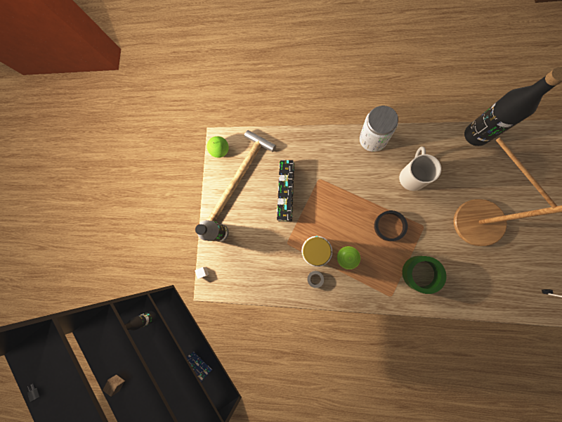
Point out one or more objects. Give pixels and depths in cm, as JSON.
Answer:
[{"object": "bottle", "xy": [511, 110], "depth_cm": 66.7}, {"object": "jar", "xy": [378, 128], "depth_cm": 76.1}]

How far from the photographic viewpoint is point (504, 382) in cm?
148.2

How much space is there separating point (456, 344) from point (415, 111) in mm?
1368

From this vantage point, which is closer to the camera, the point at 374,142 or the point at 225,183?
the point at 374,142

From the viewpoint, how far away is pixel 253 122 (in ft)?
6.163

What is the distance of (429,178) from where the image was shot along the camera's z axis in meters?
0.829

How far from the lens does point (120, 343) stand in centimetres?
121.5

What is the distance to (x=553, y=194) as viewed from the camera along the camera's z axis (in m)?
0.806

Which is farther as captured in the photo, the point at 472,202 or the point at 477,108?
the point at 477,108

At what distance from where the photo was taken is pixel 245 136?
94.0 cm

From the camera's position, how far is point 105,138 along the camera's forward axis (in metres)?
2.021

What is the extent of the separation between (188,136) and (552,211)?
1.878m

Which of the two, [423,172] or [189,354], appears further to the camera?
[189,354]

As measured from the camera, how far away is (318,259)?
738 millimetres

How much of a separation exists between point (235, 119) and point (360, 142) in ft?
3.998

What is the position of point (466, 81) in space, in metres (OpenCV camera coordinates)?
(1.137, -0.793, 1.719)

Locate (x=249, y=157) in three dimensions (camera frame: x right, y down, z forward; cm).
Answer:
(-10.3, -17.4, 92.3)

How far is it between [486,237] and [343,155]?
0.474 metres
